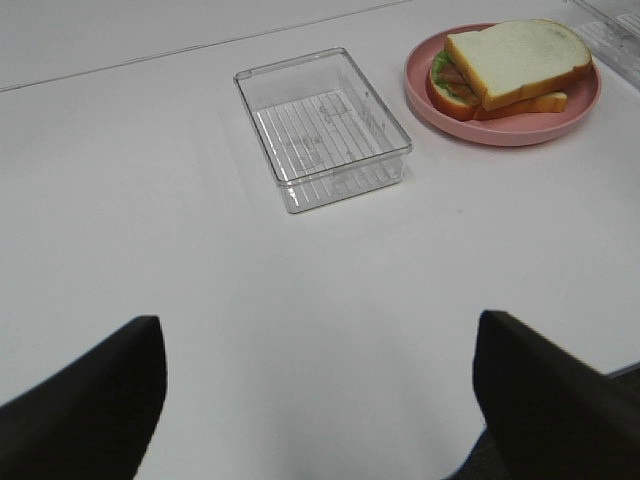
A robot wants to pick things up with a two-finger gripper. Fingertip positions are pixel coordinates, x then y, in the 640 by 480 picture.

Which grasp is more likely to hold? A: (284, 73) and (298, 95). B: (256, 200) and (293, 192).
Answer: A

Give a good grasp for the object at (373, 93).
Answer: [[236, 146], [275, 135]]

